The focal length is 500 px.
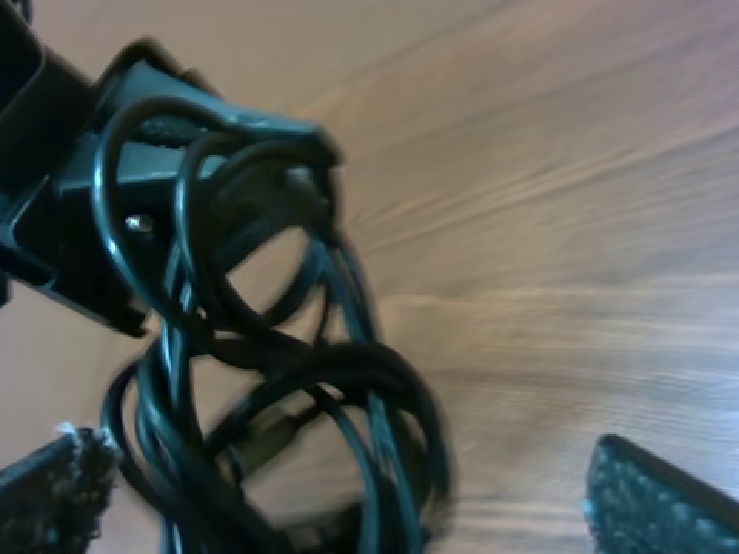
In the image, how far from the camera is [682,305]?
0.34 metres

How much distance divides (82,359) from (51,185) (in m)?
0.89

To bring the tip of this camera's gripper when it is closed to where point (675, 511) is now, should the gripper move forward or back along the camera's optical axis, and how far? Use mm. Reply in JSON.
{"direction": "back", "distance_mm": 24}

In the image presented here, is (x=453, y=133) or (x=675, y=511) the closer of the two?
(x=675, y=511)

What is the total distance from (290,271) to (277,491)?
0.880 ft

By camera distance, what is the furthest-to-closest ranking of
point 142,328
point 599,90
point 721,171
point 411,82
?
point 411,82
point 599,90
point 721,171
point 142,328

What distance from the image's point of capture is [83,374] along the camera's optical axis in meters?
0.90

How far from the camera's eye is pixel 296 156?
13.1 centimetres

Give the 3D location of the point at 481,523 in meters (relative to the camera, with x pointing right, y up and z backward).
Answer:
(0.083, -0.183, -0.371)

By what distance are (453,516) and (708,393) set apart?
0.20 m

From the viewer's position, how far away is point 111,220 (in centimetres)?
13.7

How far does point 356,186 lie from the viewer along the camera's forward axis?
0.64m

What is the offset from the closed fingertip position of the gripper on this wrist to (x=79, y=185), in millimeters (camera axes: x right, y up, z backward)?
(-83, 61, -49)

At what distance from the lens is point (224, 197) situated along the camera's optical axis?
13.6cm

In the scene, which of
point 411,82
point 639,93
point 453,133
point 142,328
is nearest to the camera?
point 142,328

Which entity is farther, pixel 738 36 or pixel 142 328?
pixel 738 36

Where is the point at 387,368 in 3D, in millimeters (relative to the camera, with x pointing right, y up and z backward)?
(5, -25, -139)

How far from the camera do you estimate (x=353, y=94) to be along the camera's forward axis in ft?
2.40

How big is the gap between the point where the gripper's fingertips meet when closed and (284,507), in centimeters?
46.1

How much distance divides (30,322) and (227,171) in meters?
0.92

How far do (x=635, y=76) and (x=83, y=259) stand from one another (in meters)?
0.46

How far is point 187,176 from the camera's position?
131mm

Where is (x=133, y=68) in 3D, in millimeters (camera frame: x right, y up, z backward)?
(-85, 75, -176)

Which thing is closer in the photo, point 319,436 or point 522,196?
point 522,196

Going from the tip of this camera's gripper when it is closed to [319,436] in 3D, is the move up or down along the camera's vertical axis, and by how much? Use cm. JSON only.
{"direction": "down", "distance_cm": 12.8}

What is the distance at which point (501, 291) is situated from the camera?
43.9 centimetres

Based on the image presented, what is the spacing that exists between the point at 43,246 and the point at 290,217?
7.9 cm
